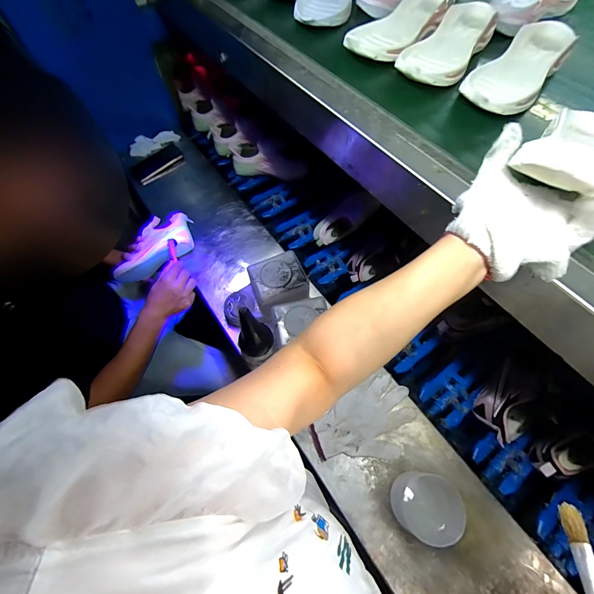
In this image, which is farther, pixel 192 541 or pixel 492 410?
pixel 492 410

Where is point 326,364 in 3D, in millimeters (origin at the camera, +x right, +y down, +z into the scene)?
(28, 63, 279)

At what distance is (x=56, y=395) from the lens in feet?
0.470

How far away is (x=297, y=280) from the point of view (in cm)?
61.7

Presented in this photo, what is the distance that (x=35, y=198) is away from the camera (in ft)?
1.984

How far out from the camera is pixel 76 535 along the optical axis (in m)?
0.120

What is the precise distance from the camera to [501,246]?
27.1 centimetres

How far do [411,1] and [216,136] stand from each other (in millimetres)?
603

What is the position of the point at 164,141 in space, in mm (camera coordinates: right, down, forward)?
(-424, -496, 946)

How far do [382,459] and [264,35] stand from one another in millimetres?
807

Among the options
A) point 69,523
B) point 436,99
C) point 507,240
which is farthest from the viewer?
point 436,99

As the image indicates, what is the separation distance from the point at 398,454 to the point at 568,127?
566 mm

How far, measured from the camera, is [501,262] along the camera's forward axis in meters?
0.271

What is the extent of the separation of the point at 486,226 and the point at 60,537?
1.153 feet

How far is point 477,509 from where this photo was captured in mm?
525

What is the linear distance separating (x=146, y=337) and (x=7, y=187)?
1.121 ft

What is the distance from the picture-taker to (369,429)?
58.1 cm

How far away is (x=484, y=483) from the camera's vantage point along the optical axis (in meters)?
0.571

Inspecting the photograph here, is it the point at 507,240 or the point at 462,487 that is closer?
the point at 507,240

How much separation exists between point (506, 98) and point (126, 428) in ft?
1.792

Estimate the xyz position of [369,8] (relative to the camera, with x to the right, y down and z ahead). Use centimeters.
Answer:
(13.6, -53.7, 55.1)

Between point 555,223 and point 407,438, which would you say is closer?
point 555,223

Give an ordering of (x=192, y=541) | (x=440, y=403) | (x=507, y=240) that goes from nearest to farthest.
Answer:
(x=192, y=541) < (x=507, y=240) < (x=440, y=403)
